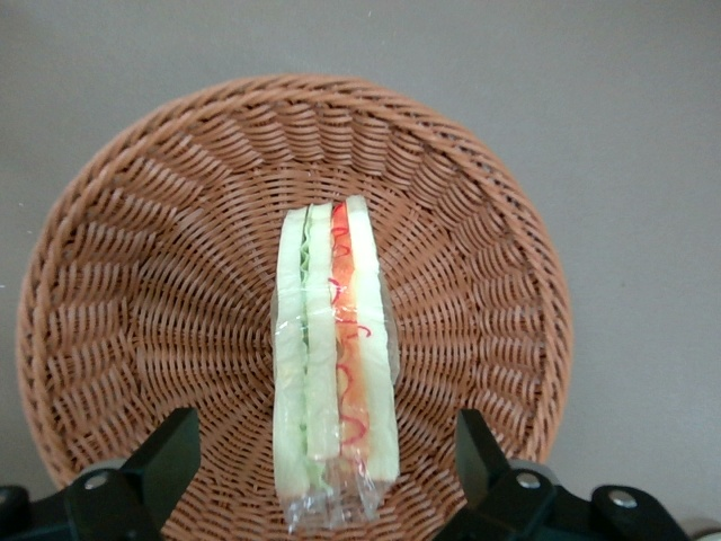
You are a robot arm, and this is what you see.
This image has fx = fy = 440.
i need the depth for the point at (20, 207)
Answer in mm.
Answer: 267
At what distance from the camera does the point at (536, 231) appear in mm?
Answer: 229
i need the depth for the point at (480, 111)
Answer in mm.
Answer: 281
